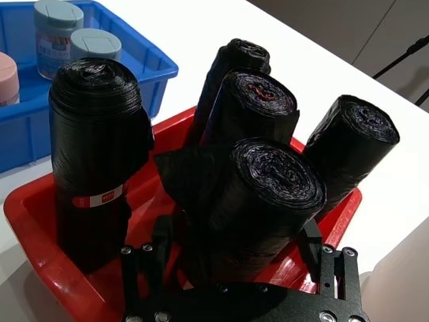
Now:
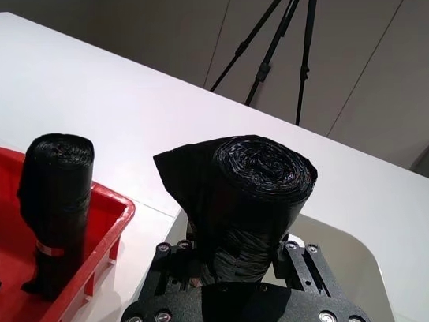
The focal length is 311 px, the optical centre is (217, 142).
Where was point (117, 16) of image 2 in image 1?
out of view
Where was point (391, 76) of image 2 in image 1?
out of view
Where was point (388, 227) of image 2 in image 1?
out of view
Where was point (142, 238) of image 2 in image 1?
hidden
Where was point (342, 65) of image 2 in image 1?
out of view
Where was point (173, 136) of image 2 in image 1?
hidden
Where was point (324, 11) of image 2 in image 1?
out of view
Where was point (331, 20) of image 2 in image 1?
out of view
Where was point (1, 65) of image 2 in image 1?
[193, 14]
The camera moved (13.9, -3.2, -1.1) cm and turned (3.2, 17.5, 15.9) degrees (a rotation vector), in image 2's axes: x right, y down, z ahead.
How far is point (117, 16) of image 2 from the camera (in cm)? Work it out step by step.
In image 1: out of view, so can't triangulate
Depth ~ 251.2 cm
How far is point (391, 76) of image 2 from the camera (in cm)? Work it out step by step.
In image 1: out of view, so can't triangulate
Depth ~ 241.5 cm
